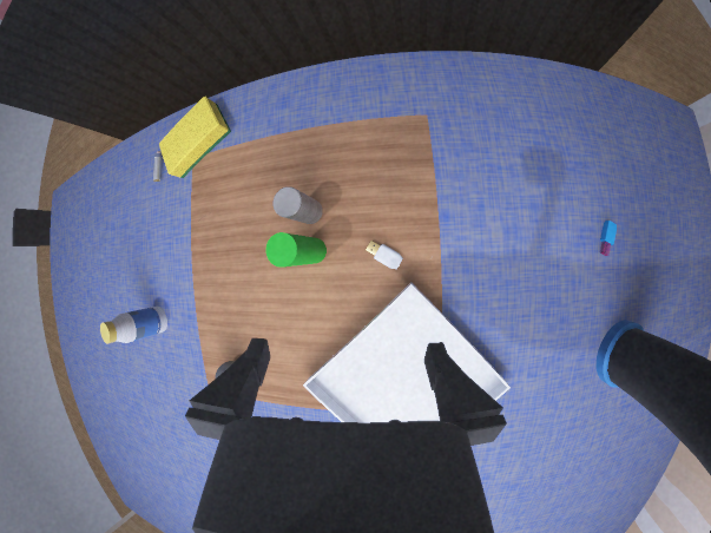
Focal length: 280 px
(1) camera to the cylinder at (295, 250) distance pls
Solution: ~0.227 m.
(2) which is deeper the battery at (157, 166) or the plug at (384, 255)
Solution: The battery.
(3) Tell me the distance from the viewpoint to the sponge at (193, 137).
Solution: ~0.308 m.
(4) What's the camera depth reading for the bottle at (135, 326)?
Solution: ~0.302 m.
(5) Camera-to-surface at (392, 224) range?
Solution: ~0.297 m.
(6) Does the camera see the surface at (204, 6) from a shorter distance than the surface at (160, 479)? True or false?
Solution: True.
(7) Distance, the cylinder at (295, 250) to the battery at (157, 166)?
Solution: ~0.328 m.
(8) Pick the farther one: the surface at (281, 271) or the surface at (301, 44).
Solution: The surface at (301, 44).
